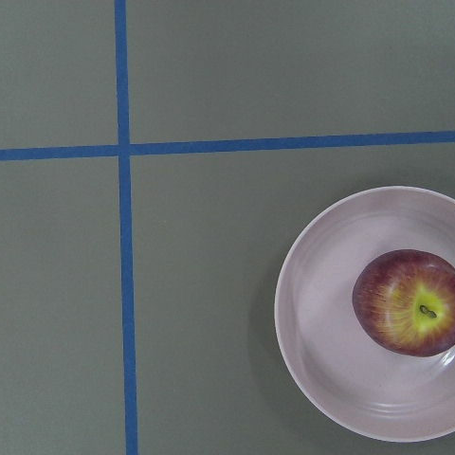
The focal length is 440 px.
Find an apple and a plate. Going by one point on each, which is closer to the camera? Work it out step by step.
Apple: at (411, 299), depth: about 30.5 cm
Plate: at (388, 395), depth: about 36.5 cm
Comparison: 30.5 < 36.5
Closer: apple
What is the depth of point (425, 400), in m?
0.36
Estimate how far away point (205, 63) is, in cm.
39.1
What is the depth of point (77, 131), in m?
0.39
